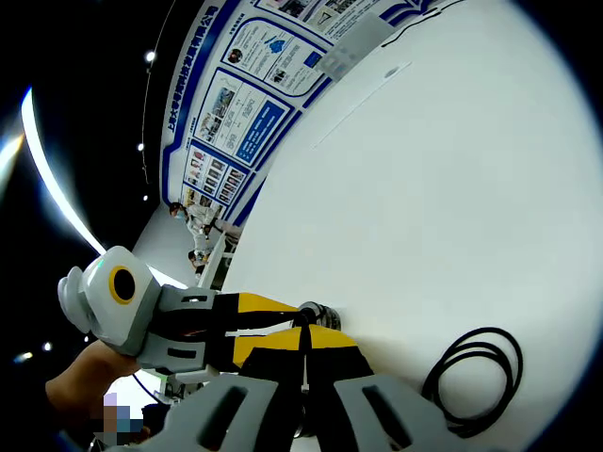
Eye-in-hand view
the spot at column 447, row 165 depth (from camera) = 0.11 m.
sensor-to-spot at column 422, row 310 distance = 0.09 m.
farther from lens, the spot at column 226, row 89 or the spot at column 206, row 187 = The spot at column 206, row 187.
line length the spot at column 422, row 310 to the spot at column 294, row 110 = 2.34 m.
